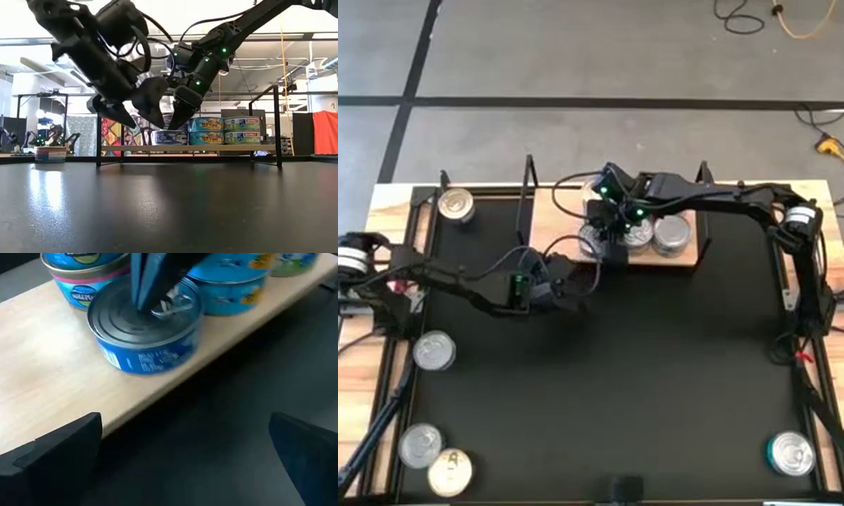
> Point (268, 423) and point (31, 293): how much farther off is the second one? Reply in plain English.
It's 0.055 m deeper.
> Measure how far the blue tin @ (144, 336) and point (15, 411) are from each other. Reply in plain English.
They're about 0.110 m apart.
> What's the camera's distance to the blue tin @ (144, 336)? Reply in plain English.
That's 0.157 m.
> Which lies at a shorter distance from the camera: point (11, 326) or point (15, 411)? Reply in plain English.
Point (15, 411) is nearer.
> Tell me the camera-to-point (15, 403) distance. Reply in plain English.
Depth: 0.168 m.
